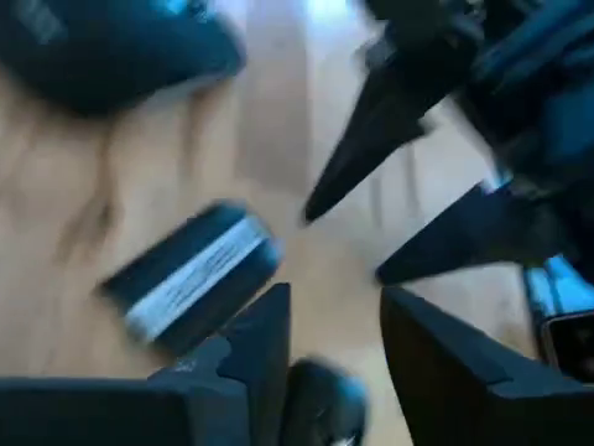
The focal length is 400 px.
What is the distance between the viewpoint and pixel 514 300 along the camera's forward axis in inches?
11.33

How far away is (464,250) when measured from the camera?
184 mm

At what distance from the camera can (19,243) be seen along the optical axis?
130mm

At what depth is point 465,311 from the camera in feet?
0.828

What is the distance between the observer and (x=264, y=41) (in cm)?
23.5

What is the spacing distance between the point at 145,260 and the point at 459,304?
19.4 cm

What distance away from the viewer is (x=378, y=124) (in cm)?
15.3

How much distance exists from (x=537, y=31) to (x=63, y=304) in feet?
0.600

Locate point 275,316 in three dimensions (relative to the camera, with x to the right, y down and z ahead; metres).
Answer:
(-0.004, 0.019, 0.081)

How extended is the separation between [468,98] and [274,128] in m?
0.101

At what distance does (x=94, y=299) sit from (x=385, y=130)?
122 millimetres

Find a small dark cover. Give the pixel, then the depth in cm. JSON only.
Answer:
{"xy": [193, 279], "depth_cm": 14.7}

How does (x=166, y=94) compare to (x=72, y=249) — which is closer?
(x=72, y=249)

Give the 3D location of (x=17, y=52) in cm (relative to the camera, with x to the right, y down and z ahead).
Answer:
(-9.3, -5.7, 13.0)

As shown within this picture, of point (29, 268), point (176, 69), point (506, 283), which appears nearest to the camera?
point (29, 268)

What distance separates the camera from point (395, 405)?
0.641 feet

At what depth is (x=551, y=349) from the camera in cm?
26.2
